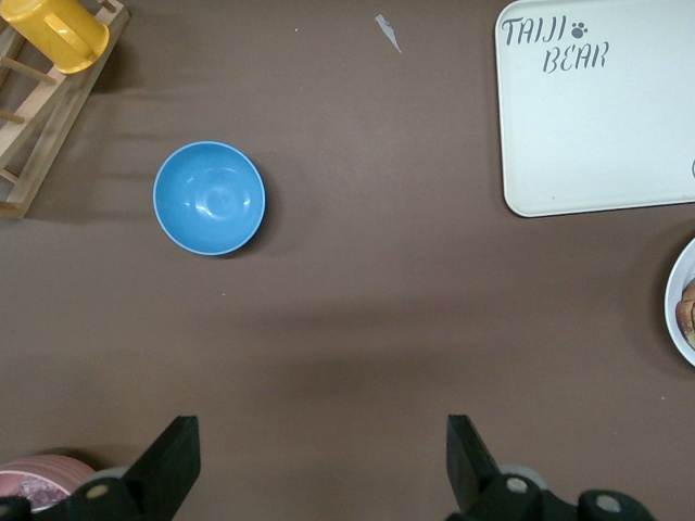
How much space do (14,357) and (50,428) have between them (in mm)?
110

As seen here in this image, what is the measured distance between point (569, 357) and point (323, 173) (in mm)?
413

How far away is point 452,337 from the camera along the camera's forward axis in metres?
0.564

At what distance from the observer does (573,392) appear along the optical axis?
57.1 centimetres

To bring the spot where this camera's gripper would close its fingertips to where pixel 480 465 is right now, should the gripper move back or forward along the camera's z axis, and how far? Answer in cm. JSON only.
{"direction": "back", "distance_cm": 4.9}

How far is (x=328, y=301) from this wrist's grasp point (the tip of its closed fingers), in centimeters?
39.8

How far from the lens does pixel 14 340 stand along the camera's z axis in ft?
1.880

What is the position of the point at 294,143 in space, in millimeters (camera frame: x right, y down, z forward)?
(-72, -156, 540)

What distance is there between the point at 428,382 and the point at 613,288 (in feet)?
0.905

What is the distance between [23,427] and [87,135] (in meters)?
0.416

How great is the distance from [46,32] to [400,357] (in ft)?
1.783

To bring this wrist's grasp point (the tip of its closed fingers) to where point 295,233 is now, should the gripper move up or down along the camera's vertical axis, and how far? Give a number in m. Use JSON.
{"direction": "up", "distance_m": 0.103}

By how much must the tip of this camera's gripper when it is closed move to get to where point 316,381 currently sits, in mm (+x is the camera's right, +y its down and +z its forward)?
(-37, 96, 408)

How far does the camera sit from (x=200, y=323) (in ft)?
1.859

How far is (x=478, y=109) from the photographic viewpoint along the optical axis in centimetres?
53.3

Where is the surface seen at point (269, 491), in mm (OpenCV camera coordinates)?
(-115, 319, 590)

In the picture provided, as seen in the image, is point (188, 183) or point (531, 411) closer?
point (188, 183)

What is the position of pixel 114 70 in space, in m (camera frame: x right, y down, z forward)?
(-0.303, -0.250, 0.533)

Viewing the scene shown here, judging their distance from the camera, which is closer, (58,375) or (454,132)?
(454,132)

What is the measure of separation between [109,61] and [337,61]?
0.291 meters

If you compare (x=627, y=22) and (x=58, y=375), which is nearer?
(x=627, y=22)

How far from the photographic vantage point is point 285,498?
59.1cm

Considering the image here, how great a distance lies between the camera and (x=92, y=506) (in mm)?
98

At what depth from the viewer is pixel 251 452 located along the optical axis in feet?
1.917

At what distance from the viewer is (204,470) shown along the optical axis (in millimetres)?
588
